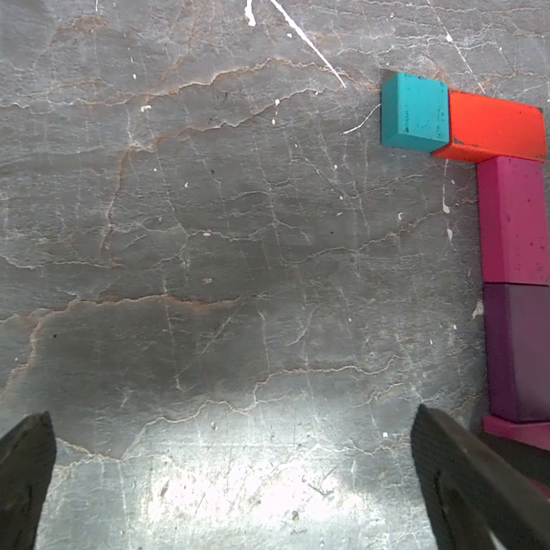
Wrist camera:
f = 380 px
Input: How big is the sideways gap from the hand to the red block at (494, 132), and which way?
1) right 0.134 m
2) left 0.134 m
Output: 1
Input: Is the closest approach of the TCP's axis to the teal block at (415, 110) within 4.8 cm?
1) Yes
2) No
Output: 2
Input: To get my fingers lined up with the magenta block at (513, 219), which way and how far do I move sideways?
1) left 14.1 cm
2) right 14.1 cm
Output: 2
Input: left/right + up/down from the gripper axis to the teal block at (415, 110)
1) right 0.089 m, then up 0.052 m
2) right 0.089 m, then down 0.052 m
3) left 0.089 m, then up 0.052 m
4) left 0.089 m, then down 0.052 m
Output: 1
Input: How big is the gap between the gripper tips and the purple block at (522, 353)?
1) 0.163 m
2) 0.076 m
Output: 1
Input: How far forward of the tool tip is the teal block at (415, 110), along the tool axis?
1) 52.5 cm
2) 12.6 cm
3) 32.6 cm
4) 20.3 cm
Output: 2
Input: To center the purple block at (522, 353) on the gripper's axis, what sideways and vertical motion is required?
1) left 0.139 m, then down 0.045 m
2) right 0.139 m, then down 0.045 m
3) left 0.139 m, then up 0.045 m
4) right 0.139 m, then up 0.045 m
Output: 2
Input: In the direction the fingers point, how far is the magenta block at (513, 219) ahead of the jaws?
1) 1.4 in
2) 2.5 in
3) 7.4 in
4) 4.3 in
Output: 4
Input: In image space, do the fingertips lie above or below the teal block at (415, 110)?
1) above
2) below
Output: 2
